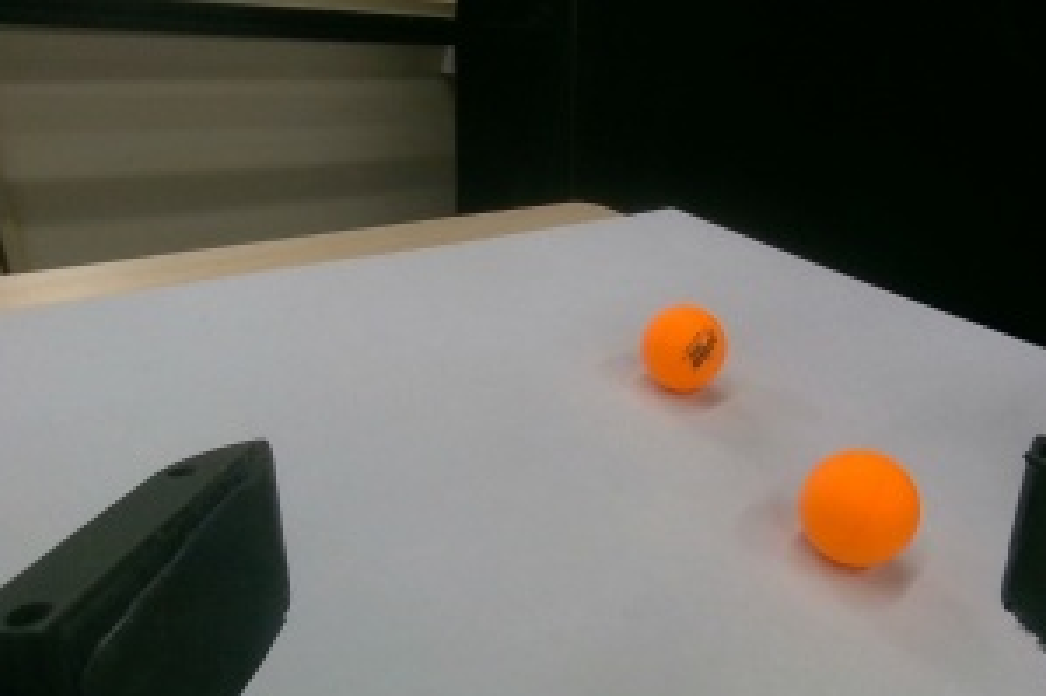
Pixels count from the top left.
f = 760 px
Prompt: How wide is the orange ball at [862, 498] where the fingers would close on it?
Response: About 1.5 in.

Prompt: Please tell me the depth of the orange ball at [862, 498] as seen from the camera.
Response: About 9.8 in.

